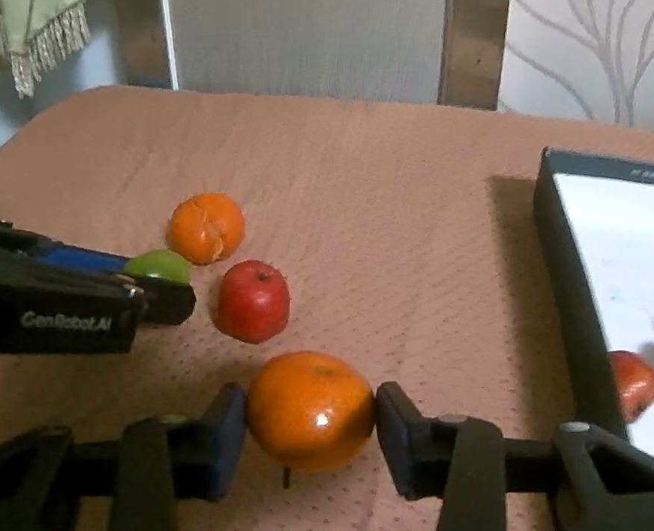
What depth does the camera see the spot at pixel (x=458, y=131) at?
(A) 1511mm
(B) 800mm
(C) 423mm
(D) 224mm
C
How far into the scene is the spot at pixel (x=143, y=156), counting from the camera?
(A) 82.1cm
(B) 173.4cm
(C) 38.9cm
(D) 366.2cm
C
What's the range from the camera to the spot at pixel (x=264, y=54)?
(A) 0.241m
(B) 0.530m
B
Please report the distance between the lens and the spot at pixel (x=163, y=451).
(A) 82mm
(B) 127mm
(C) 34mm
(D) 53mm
A
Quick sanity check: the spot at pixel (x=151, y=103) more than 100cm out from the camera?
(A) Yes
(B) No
B
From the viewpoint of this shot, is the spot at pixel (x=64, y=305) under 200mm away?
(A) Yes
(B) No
A
